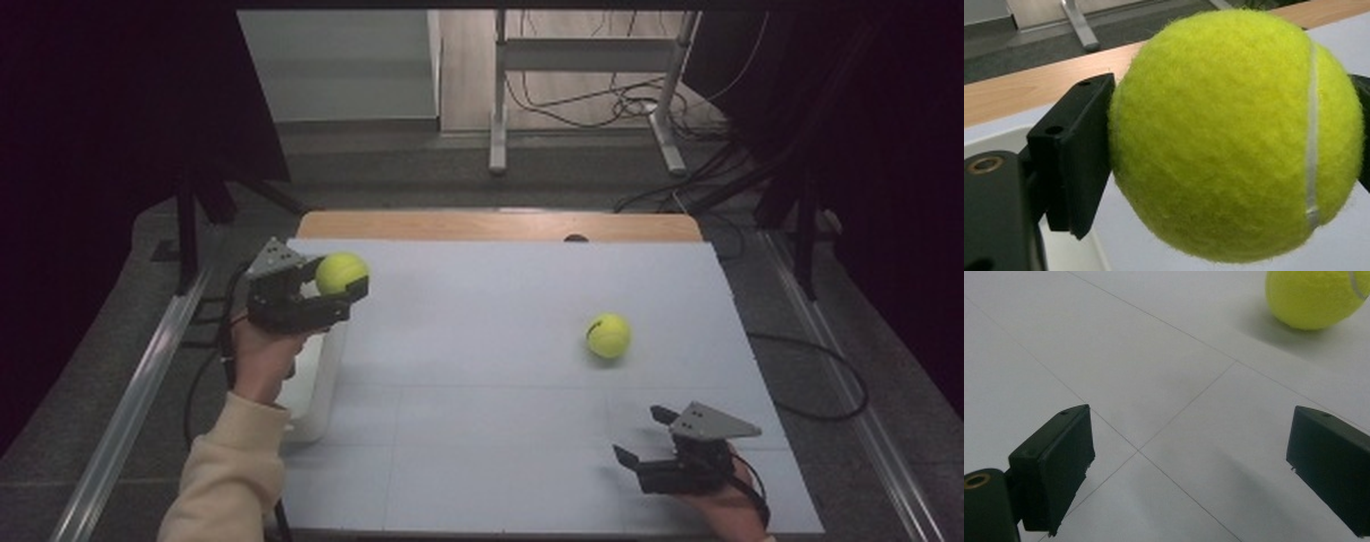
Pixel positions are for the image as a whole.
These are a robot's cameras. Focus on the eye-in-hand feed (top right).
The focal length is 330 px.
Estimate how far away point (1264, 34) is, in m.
0.077
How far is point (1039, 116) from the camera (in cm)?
34.3
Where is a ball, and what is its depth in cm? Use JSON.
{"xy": [1235, 131], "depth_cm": 7.0}
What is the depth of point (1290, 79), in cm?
7.2
